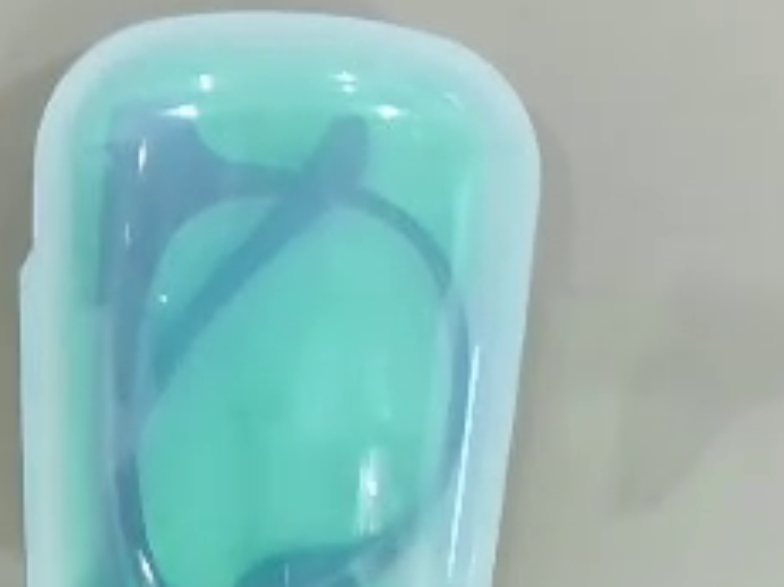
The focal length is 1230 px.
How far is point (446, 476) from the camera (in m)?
0.163
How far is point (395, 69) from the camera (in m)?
0.144
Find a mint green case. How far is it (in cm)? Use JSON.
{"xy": [283, 201], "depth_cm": 14.3}
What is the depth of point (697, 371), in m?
0.182
